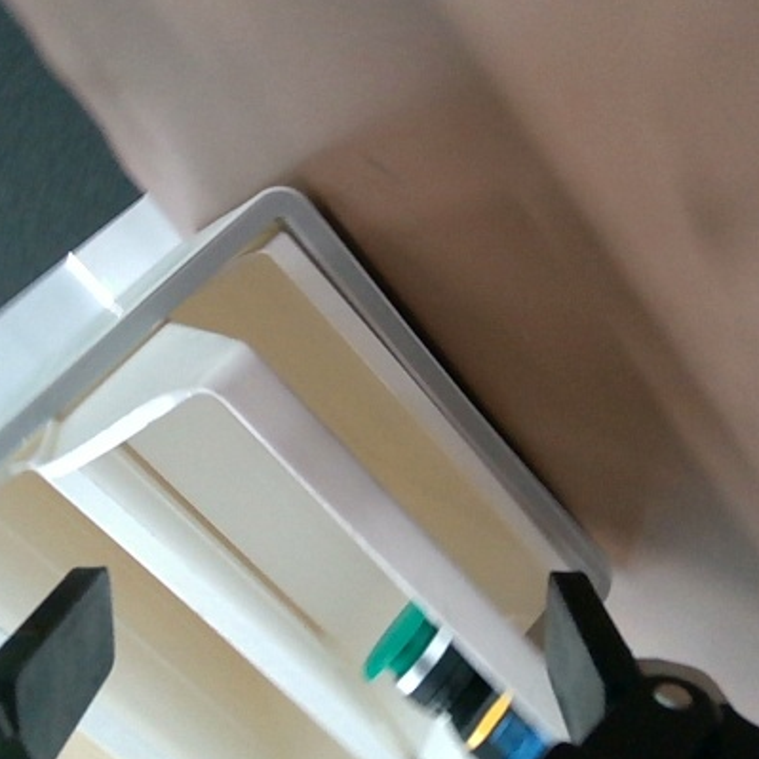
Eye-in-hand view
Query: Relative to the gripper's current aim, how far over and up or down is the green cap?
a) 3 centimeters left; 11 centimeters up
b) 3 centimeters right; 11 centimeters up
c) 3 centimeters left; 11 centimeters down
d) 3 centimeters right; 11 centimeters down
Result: d)
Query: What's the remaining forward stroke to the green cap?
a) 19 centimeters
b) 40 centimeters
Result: a)
